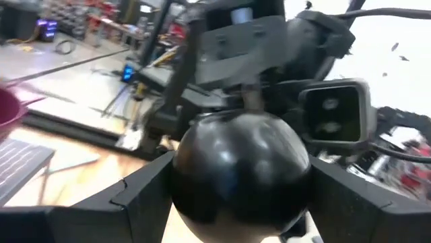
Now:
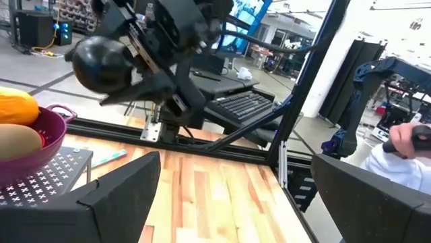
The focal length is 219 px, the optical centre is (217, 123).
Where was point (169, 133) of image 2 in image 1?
[150, 143]
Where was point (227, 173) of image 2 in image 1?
hidden
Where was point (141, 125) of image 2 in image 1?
[119, 131]
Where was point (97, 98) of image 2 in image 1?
[74, 101]
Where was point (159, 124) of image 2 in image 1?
[139, 132]
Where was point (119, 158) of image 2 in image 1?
[89, 163]
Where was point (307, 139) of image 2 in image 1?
hidden
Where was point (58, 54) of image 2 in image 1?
[37, 50]
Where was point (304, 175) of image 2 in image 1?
hidden
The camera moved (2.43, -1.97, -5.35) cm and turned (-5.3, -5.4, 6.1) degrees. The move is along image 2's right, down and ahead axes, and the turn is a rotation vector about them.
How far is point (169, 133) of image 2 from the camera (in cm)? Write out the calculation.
Match in image 1: (150, 143)
Lens distortion: small
Without the rotation = (150, 143) rotated by (5.3, 5.4, -6.1) degrees = (174, 128)
Disparity in x = 174 − 169 = 5 px, too small to triangulate
Depth ≈ 67.9 cm
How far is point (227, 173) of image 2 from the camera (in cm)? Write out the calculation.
Match in image 1: hidden, so can't triangulate
Depth ≈ 65.9 cm
